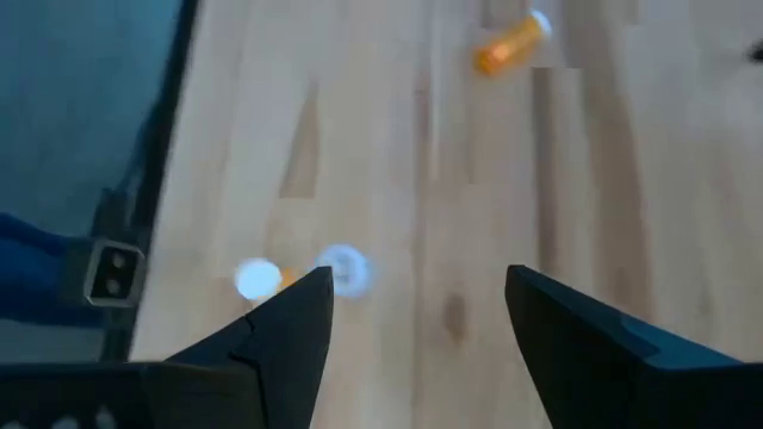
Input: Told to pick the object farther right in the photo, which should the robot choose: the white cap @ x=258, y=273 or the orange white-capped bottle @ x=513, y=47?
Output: the orange white-capped bottle
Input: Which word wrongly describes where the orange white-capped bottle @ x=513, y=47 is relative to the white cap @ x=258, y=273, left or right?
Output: left
